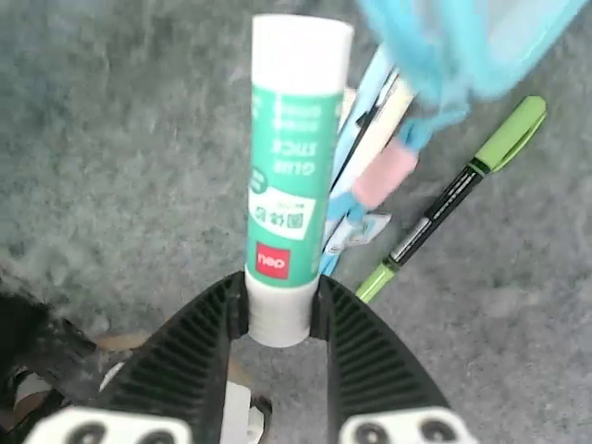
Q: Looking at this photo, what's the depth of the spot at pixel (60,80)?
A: Along the camera's viewing axis, the spot at pixel (60,80) is 0.207 m out.
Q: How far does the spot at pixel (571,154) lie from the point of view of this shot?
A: The camera is separated from the spot at pixel (571,154) by 0.227 m.
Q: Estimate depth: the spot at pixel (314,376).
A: The spot at pixel (314,376) lies at roughly 0.265 m from the camera.
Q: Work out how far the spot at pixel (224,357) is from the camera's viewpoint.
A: Measured from the camera, the spot at pixel (224,357) is 0.099 m away.
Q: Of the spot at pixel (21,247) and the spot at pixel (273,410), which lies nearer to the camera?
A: In the comparison between the spot at pixel (21,247) and the spot at pixel (273,410), the closer to the camera is the spot at pixel (21,247).
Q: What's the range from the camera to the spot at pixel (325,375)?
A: Looking through the camera, the spot at pixel (325,375) is about 0.265 m away.
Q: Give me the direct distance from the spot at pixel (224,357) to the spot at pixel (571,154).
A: From the spot at pixel (224,357) to the spot at pixel (571,154) it is 0.219 m.
